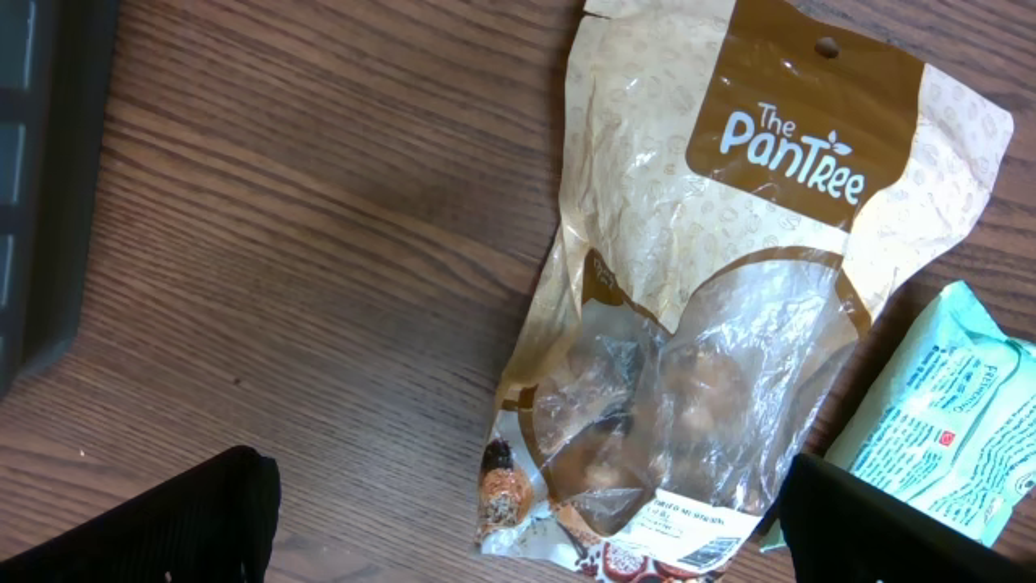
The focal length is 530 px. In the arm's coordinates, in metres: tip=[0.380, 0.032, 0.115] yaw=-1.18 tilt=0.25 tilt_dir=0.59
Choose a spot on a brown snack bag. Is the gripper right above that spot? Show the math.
Brown snack bag: at (782, 153)
Spot straight below the gripper: (532, 319)
Offset right in the image ≈ 0.076 m
Offset up in the image ≈ 0.063 m
Image right, in the arm's axes = (cos(yaw), sin(yaw)) = (cos(-1.18), sin(-1.18)) = (0.381, -0.925)
Image up, in the arm's axes = (-sin(yaw), cos(yaw)) = (0.925, 0.381)
Move = offset right × image right + offset up × image up = 0.076 × (0.381, -0.925) + 0.063 × (0.925, 0.381) = (0.087, -0.046) m
Goal = tip + move = (0.380, 0.032) + (0.087, -0.046) = (0.467, -0.014) m
Length of the move = √(0.087² + (-0.046)²) = 0.098 m
Lined up (within 0.02 m)? 0.098 ≥ 0.02, so no
